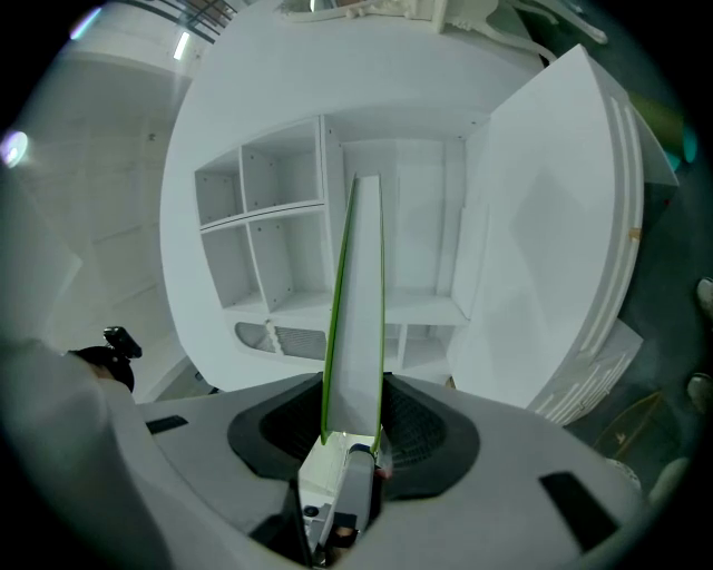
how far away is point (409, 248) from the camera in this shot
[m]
About 0.73 metres.

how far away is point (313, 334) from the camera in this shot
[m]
About 0.68 metres.

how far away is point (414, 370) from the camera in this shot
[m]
About 0.70 metres.

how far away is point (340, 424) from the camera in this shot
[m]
About 0.08 metres.

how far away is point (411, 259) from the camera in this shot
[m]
About 0.74 metres.

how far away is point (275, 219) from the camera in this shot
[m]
About 0.70 metres.

